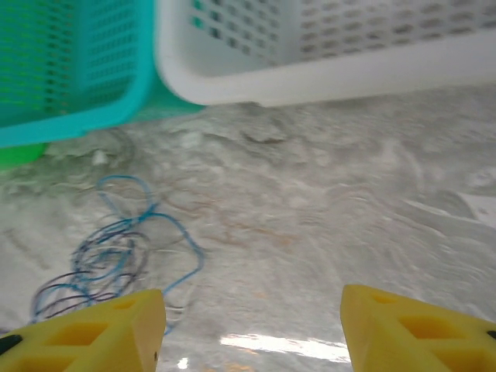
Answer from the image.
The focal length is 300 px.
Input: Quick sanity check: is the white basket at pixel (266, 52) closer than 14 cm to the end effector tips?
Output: no
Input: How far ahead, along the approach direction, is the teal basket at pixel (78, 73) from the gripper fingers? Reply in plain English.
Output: The approach depth from the fingertips to the teal basket at pixel (78, 73) is about 12.5 in.
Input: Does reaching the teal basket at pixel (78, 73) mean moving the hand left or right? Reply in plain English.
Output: To reach the teal basket at pixel (78, 73), the hand has to go left.
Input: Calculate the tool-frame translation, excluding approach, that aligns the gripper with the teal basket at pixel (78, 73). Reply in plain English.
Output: The in-plane displacement from the gripper axis to the teal basket at pixel (78, 73) amounts to 8.1 in to the left and 1.6 in up.
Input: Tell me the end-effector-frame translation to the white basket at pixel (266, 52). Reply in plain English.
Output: The hand-frame displacement from the fingertips to the white basket at pixel (266, 52) is 0.5 in to the right, 2.6 in up and 6.5 in forward.
